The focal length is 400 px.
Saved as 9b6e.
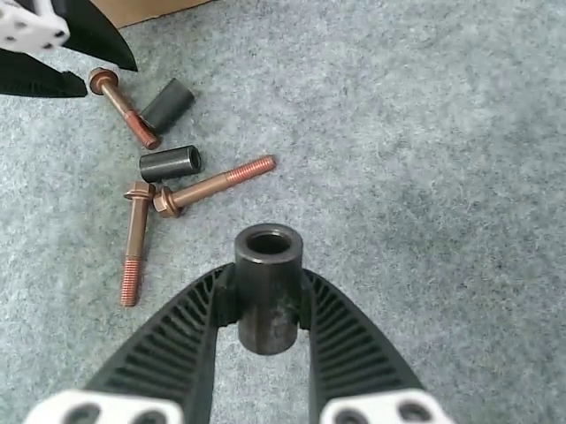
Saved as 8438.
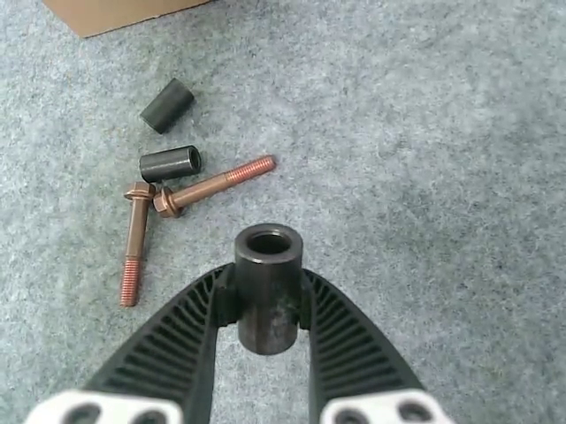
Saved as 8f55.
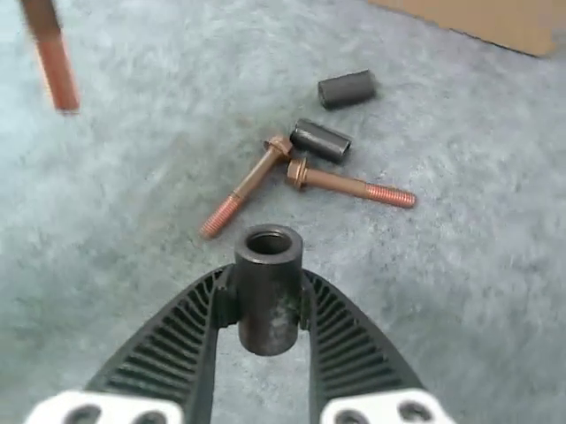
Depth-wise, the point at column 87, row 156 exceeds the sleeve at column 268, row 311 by 13.9 centimeters.
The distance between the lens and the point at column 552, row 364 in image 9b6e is 18.2 centimeters.
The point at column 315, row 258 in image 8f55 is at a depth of 22.5 centimeters.
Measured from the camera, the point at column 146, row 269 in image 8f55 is 22.4 centimeters away.
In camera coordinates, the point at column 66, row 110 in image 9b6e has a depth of 29.6 centimeters.
